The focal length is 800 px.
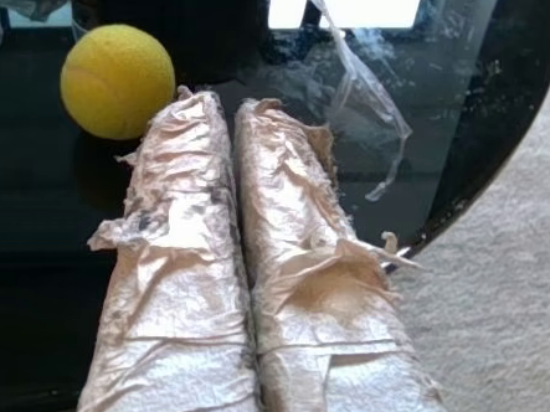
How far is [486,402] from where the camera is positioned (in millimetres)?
877

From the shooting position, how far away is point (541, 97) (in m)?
0.542

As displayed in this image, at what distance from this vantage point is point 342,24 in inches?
22.74

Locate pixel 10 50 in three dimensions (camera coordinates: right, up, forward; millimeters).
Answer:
(-181, 106, 520)

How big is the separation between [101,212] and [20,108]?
0.104 meters

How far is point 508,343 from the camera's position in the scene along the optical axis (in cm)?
93.2

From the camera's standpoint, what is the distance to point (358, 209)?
455 millimetres

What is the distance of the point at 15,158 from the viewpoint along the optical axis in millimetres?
455

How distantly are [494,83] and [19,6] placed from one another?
1.099 feet

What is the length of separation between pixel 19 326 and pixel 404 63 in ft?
1.029

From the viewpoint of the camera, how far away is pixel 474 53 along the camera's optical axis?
0.568 metres

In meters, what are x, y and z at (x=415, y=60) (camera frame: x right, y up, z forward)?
(0.092, 0.099, 0.557)

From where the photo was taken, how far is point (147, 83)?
0.437 m

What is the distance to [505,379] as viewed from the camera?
35.49 inches

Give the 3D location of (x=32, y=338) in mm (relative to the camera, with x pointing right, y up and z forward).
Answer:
(-118, -64, 377)
